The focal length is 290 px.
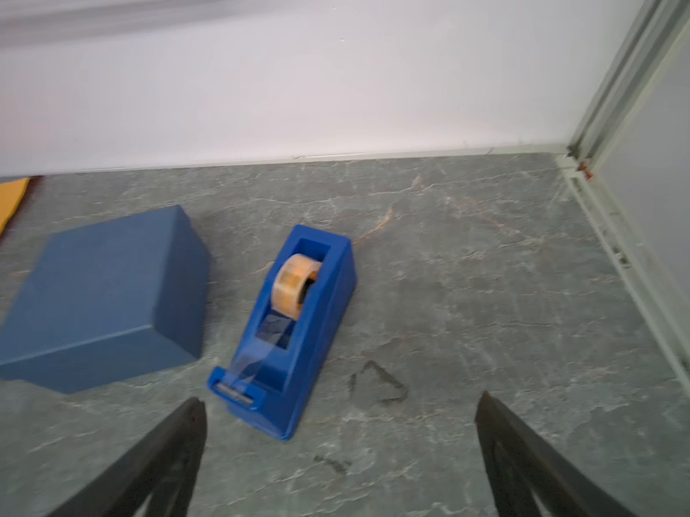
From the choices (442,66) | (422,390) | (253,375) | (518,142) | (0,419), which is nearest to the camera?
(253,375)

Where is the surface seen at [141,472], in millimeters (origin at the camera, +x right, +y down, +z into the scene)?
(-46, 45, 66)

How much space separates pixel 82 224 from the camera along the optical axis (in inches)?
16.00

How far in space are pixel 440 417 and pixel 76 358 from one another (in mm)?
286

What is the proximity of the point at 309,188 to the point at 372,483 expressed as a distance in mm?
315

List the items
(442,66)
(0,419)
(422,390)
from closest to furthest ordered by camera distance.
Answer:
(422,390) < (0,419) < (442,66)

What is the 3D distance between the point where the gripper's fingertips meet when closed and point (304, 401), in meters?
0.155

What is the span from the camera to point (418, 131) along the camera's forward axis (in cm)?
42.0

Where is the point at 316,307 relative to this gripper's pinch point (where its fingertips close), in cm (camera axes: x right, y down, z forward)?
(-1.9, -1.2, 12.9)

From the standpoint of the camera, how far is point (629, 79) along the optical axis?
0.334 metres

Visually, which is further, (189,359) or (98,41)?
(98,41)

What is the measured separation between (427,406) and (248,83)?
1.351ft

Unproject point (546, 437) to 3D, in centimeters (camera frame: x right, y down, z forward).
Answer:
(14.7, 12.2, 21.8)

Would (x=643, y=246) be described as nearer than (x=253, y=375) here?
No

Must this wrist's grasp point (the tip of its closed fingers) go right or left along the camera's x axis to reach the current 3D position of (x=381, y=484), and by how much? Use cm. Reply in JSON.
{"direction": "right", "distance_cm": 2.8}

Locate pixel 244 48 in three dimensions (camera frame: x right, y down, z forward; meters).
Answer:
(-0.126, -0.247, 0.353)

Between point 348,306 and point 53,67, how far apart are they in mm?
509

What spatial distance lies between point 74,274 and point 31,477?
0.501ft

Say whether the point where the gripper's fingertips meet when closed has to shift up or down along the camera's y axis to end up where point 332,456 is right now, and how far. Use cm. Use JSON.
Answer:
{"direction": "down", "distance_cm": 9.2}

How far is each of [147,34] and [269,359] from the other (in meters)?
0.406

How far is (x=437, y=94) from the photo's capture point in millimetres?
381

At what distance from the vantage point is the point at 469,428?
0.739 ft

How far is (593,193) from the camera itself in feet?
1.142

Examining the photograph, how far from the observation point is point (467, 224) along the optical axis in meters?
0.336

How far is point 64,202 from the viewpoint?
0.441 m

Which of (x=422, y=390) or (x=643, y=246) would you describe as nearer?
(x=422, y=390)

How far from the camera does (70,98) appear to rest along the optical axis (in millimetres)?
415
